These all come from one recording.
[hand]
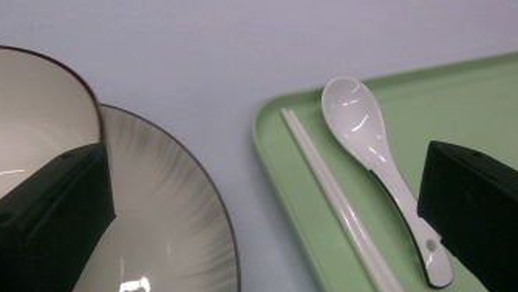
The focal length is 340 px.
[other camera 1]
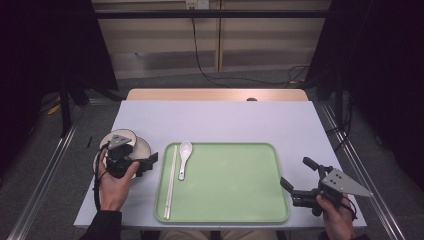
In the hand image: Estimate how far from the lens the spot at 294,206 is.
0.193 meters

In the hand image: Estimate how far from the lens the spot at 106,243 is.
0.158 meters

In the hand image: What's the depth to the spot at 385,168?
0.212 meters

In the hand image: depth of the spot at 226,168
0.203 meters

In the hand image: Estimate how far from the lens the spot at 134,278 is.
0.152 meters

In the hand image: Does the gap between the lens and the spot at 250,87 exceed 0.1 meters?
Yes

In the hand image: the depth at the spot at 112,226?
0.164 meters

